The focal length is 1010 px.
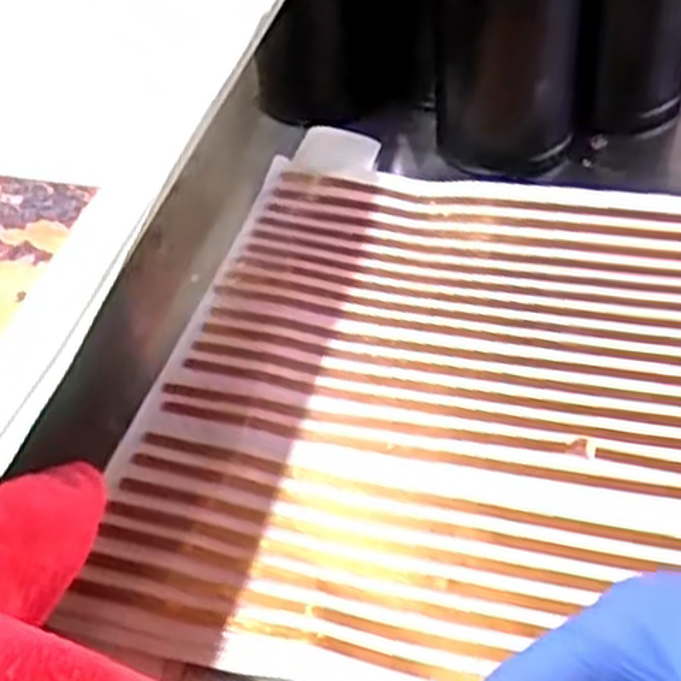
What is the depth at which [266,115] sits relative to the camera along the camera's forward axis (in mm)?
664

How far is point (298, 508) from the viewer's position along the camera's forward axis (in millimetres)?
425

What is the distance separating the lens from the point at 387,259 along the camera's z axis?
1.781 ft

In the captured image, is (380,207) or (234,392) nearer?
(234,392)

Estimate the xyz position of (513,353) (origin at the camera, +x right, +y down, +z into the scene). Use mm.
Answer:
(82, 6, 482)

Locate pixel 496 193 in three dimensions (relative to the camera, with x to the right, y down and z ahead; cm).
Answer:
(8.6, -8.2, 56.0)

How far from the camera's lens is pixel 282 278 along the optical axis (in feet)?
1.756

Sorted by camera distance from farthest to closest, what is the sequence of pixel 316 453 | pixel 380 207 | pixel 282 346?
pixel 380 207 > pixel 282 346 > pixel 316 453

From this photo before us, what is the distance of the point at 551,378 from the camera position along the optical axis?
18.35 inches

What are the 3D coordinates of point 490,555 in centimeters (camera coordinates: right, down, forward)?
(5.9, 8.4, 40.1)

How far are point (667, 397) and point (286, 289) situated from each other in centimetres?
19.6

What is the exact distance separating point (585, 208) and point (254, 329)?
0.189 m

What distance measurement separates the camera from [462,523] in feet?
1.350

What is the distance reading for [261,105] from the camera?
0.664m

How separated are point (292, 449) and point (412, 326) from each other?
0.095 m

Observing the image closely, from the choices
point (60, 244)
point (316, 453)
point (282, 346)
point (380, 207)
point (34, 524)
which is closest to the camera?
point (34, 524)

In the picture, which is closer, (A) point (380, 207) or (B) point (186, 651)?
(B) point (186, 651)

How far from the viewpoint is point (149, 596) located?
0.396 meters

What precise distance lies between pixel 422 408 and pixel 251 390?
0.266ft

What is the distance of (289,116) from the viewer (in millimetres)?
667

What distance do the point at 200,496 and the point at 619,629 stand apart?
0.227 metres

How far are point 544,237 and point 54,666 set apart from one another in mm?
365

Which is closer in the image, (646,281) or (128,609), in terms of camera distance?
(128,609)
